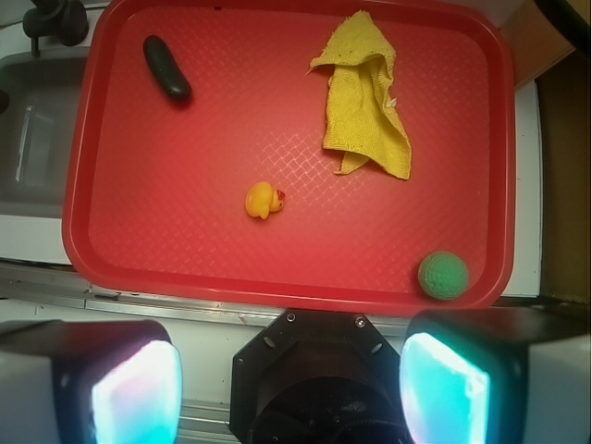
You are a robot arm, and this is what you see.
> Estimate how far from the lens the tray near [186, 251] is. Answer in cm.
Estimated at 28.2 cm.
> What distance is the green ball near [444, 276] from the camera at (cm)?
I'd say 25.4 cm.
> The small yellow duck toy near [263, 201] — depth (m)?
Roughly 0.268 m from the viewpoint.
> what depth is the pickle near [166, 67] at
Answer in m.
The depth is 0.272 m.
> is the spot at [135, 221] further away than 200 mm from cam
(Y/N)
Y
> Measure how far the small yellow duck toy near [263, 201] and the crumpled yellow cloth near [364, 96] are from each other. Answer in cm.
I'd say 13.8 cm.
